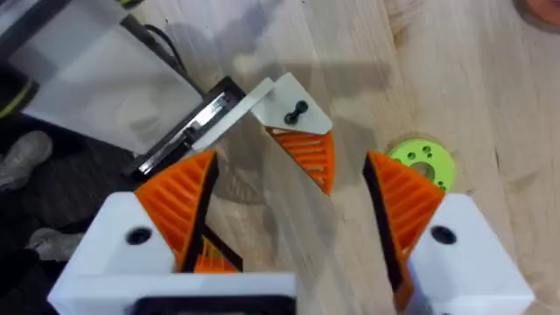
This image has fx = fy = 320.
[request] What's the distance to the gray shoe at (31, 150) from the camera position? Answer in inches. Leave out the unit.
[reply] 53.7
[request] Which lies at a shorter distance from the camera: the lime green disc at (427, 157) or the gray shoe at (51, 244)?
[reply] lime green disc
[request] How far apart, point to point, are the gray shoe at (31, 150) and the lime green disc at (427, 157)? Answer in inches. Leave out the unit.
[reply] 62.4
